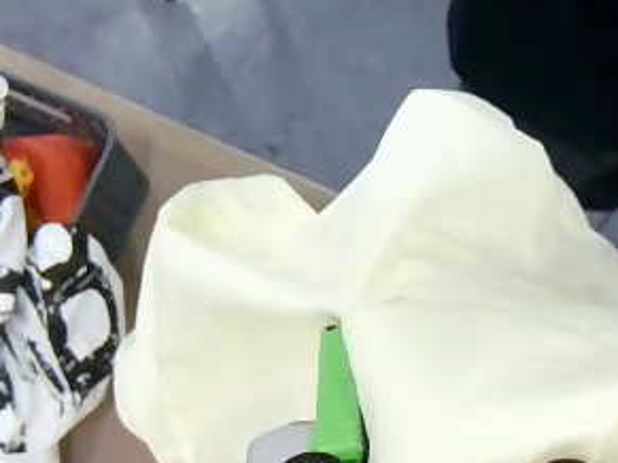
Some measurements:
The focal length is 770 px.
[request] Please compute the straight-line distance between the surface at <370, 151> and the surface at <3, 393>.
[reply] 121 cm
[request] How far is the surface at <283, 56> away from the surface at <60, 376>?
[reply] 124 cm
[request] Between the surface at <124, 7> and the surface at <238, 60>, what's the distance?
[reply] 33 cm
